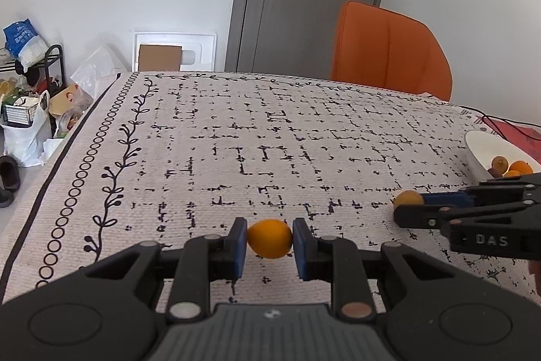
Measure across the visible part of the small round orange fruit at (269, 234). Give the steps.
Real span ≈ 1.9 cm
Opposite edges: (269, 219), (269, 258)
Span in pixels = 258 - 219 = 39 px
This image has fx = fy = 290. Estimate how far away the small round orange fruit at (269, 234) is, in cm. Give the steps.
Depth = focal length × real span / span in pixels = 290 × 1.9 / 39 = 14.1 cm
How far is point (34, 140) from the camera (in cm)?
110.3
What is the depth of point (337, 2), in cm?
152.6
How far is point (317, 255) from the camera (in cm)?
10.1
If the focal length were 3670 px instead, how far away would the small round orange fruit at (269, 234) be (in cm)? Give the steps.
Depth = focal length × real span / span in pixels = 3670 × 1.9 / 39 = 178.8 cm
